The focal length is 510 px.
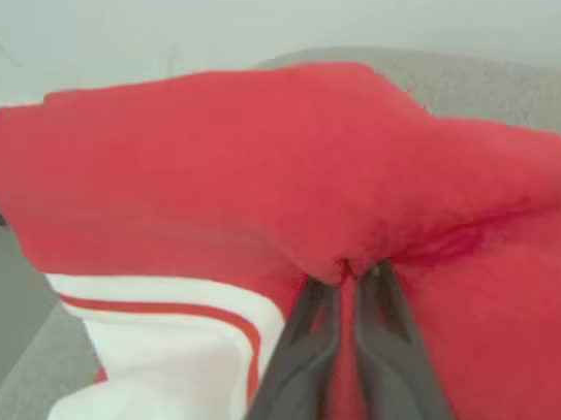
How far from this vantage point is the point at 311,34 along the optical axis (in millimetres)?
465

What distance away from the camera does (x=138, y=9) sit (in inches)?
20.70

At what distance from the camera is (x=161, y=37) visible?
0.540 metres

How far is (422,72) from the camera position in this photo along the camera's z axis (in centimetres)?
27.6

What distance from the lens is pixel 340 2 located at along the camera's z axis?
0.432 meters

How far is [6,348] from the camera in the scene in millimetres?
604
